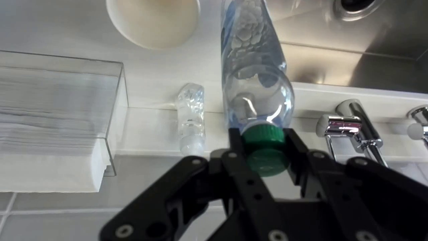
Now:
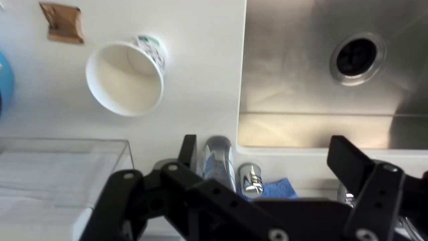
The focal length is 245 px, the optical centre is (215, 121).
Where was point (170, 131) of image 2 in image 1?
[170, 57]
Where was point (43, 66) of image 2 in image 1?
out of view
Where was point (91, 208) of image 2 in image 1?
[104, 138]
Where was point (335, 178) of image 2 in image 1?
[310, 110]
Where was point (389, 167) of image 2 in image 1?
on the gripper
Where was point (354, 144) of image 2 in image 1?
[326, 77]
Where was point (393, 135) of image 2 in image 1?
[357, 72]
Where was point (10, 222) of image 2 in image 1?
[17, 153]
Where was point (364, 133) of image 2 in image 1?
[337, 68]
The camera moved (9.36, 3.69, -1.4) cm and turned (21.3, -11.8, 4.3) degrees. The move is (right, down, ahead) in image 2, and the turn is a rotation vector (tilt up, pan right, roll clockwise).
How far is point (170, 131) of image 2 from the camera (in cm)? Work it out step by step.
Same point in image 1: (170, 57)
Lens distortion: small
Without the rotation = (170, 57) rotated by (-21.3, 11.8, -4.3) degrees = (221, 152)
Disparity in x = 221 - 170 = 51 px
Pixels from centre = 221 - 215 = 6 px
Depth = (focal length · move right - pixels from centre · move ahead) / disparity = (245 · 9.36 - 6 · (-1.4)) / 51 = (2293.2 - (-8.4)) / 51 = 2301.6 / 51 = 45.1 cm
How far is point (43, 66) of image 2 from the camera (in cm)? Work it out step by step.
Same point in image 1: out of view, so can't triangulate
Depth by eye ≈ 39.0 cm
